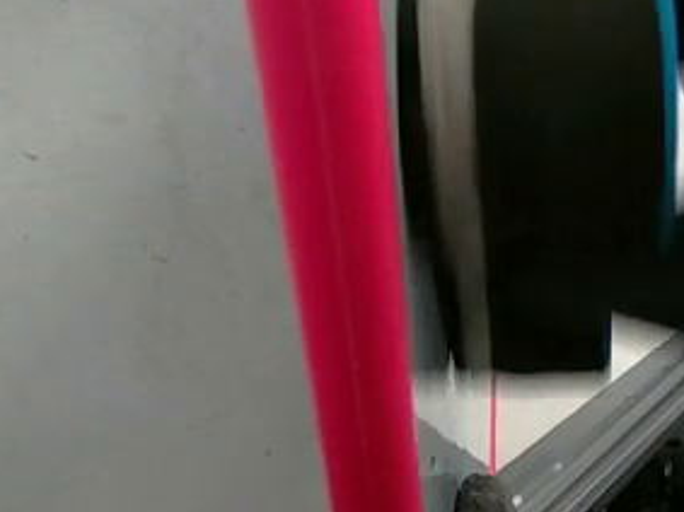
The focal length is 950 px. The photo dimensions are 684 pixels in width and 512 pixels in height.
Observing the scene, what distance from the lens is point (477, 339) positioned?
0.104 meters

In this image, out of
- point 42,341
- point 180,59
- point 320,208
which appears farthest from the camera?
point 180,59

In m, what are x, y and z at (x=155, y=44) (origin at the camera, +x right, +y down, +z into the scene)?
(-0.070, -0.080, 0.397)

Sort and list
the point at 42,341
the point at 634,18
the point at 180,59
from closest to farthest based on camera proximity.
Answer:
the point at 634,18, the point at 42,341, the point at 180,59

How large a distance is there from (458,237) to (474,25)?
0.072 feet

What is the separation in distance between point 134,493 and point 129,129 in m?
0.136

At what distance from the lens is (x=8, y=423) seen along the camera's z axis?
0.317 meters

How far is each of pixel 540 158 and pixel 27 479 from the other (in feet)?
0.899

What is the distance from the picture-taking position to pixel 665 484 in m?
0.584

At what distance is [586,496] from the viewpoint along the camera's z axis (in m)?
0.536

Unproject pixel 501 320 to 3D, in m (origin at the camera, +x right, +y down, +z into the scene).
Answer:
(0.017, 0.007, 0.100)

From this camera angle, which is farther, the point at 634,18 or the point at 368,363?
the point at 634,18

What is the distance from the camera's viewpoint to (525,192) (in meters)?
0.085

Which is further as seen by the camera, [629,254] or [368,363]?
[629,254]

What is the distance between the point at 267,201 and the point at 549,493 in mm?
233

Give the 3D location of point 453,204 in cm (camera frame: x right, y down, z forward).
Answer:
(1.1, -0.5, 9.0)

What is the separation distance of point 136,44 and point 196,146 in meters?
0.043

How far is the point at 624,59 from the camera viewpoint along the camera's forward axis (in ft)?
0.258

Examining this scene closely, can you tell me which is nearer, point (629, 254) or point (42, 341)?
point (629, 254)

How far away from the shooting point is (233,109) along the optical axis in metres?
0.418

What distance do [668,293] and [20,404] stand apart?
274 millimetres

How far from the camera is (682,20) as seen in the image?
0.348ft

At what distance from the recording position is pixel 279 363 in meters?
0.402
